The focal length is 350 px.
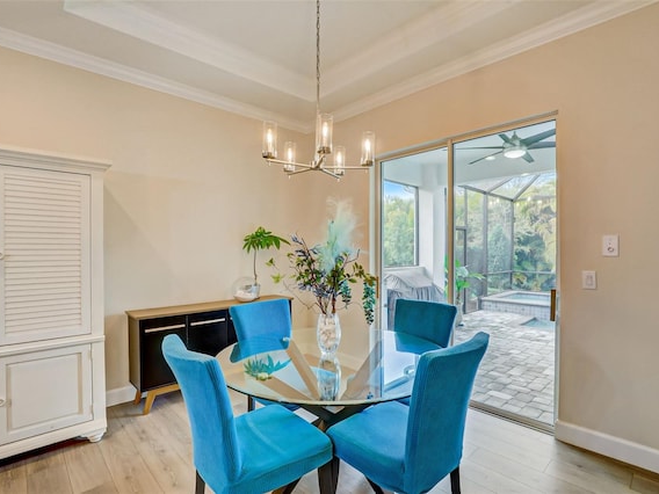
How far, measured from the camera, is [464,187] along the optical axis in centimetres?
309

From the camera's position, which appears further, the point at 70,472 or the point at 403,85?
the point at 403,85

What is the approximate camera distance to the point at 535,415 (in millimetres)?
2622

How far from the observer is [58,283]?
2356 mm

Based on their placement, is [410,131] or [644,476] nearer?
[644,476]

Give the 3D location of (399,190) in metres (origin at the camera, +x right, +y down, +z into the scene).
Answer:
(0.74, -0.59, 3.66)

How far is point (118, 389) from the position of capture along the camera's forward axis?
3.04 metres

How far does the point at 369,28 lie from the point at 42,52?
2513 millimetres

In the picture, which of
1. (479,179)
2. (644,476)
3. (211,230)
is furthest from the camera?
(211,230)

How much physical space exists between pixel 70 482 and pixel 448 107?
3702 millimetres

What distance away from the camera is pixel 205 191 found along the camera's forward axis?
357 cm

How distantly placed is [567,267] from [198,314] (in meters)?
2.91

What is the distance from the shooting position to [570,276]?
2.35 metres

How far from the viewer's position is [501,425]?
2578mm

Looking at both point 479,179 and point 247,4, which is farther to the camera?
point 479,179

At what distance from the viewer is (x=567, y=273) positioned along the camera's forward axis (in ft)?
7.75

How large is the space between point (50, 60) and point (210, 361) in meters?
2.93

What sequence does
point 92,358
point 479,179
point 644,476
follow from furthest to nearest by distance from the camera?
point 479,179 > point 92,358 > point 644,476

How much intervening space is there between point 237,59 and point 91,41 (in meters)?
1.09

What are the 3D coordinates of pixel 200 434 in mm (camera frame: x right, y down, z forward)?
(-518, 752, 1411)

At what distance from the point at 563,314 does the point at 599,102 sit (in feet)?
4.62

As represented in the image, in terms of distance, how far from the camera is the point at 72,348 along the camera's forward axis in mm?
2395

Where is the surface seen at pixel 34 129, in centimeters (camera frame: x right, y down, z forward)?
(-224, -89, 269)
